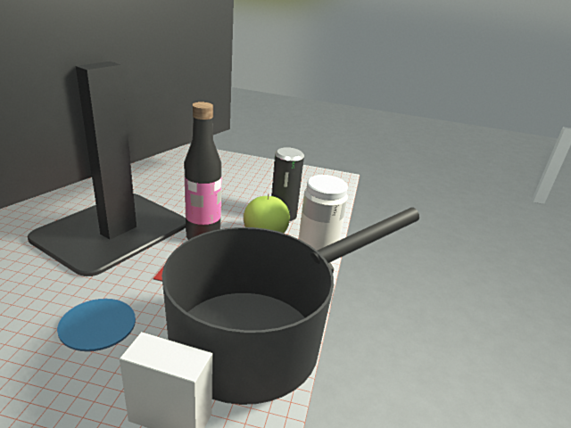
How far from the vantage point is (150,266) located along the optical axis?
71.0 cm

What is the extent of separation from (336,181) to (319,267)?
0.20m

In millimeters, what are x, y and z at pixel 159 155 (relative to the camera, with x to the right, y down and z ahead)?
(-299, -138, 1081)

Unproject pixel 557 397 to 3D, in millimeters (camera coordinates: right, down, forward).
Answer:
(1060, 716, 1738)

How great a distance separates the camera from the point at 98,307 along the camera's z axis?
0.61 meters

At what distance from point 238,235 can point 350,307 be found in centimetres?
157.1

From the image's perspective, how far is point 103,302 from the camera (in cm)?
62.3

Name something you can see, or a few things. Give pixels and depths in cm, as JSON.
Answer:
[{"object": "bottle", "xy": [202, 176], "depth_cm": 71.2}, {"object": "jar", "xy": [323, 210], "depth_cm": 70.5}, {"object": "can", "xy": [288, 178], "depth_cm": 81.3}, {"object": "pot", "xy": [257, 298], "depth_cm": 66.0}]

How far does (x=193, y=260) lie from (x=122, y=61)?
32.5cm

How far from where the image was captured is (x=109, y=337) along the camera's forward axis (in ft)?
1.86

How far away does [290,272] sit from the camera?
0.63 meters

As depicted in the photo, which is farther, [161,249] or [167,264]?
[161,249]

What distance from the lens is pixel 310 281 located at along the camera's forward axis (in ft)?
1.98

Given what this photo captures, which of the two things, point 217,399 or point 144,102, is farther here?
point 144,102

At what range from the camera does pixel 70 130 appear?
651 millimetres

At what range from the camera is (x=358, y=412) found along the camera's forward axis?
1.60 meters

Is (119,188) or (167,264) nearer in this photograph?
(167,264)

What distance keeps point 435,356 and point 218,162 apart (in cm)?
152.1
